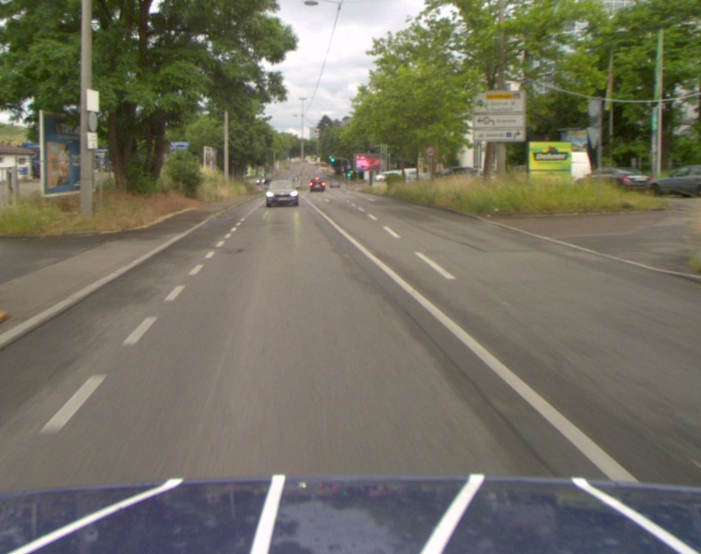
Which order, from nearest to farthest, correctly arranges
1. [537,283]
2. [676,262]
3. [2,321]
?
[2,321]
[537,283]
[676,262]

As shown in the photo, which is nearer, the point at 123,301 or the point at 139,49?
the point at 123,301

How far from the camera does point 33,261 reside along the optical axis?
11.9 metres

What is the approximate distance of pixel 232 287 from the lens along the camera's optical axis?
886 cm

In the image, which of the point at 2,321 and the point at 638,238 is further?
the point at 638,238

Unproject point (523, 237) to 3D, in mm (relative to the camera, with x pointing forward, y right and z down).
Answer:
(15596, 4260, -1089)

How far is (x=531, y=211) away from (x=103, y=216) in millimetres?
13916

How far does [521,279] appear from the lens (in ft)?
32.0

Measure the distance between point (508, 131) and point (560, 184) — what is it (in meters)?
3.60

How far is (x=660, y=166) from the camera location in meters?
37.5

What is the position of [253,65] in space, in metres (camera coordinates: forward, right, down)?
(20.93, -3.71, -7.96)

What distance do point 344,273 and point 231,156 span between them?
2325 inches

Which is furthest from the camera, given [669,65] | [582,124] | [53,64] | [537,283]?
[582,124]

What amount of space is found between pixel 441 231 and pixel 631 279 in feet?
25.2

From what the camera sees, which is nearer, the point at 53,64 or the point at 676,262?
the point at 676,262

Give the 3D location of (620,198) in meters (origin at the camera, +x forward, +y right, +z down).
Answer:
(20.87, 8.91, -2.79)

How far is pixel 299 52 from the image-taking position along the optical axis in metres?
22.0

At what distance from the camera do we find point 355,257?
464 inches

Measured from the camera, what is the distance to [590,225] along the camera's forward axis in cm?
1746

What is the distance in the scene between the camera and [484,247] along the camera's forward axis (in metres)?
13.6

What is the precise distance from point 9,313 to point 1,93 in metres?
13.9

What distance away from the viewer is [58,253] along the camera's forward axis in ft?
42.0

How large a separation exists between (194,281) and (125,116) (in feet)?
50.0
